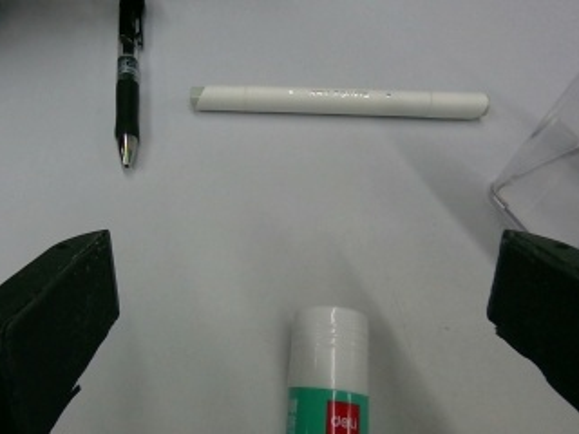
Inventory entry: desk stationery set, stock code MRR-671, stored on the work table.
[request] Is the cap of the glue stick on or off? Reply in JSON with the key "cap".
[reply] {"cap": "on"}
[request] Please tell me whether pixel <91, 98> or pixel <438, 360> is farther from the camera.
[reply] Pixel <91, 98>
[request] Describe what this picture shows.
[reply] A white surface seen between two dark gripper fingers, with a black pen, a slim white stick-like item, a green and white deli tube and part of a clear plastic object on it.
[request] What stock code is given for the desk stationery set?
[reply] The stock code is MRR-671.
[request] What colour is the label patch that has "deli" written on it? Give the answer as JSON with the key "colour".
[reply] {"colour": "red"}
